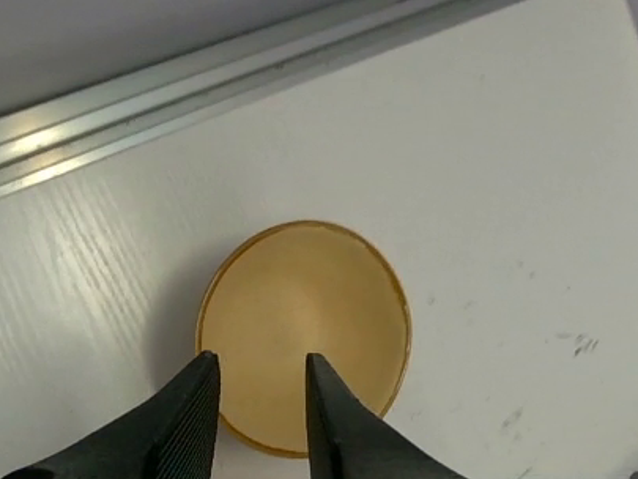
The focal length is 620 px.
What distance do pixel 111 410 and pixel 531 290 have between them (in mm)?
296

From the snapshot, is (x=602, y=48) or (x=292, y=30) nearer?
(x=292, y=30)

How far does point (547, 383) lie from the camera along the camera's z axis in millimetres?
440

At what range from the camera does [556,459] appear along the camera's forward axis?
1.431ft

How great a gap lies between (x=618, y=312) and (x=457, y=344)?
0.510 ft

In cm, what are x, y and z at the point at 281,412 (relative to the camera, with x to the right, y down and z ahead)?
(-2.0, 9.1, 31.8)

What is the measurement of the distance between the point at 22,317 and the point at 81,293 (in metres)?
0.030

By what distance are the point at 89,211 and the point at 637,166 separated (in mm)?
419

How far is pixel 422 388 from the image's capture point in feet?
1.285

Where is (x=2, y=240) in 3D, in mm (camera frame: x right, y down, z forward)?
(-154, 0, 291)

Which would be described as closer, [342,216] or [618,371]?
[342,216]

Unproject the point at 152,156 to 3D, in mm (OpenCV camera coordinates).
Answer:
(-90, -44, 331)

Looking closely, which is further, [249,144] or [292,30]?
[292,30]

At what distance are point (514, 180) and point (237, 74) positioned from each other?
0.207 meters

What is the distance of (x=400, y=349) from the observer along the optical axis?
0.316 m

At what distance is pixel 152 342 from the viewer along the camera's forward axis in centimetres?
31.8

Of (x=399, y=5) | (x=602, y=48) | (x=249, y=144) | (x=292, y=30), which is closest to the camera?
(x=249, y=144)

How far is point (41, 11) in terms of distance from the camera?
0.241 metres

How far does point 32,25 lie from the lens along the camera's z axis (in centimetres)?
24.6

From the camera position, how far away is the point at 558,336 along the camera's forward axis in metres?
0.450

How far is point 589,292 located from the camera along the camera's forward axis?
46.9cm

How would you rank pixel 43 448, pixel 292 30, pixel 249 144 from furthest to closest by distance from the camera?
pixel 292 30
pixel 249 144
pixel 43 448

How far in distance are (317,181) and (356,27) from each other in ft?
0.392
